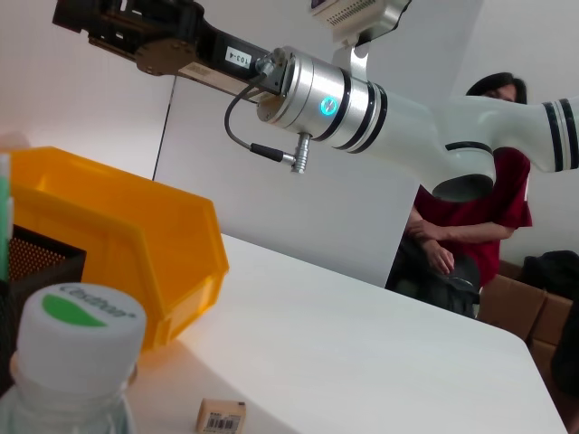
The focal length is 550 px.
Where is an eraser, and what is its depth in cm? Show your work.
Location: (222, 417)
Edges: (197, 416), (245, 416)
Size in pixels = 245 - 197 = 48 px
Real size ≈ 3.4 cm
Distance from the camera = focal length · real size / size in pixels = 550 · 3.4 / 48 = 39.0 cm
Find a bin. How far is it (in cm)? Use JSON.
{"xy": [137, 245], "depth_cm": 41.2}
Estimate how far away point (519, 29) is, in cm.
257.4
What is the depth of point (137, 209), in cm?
55.1
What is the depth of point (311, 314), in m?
0.656
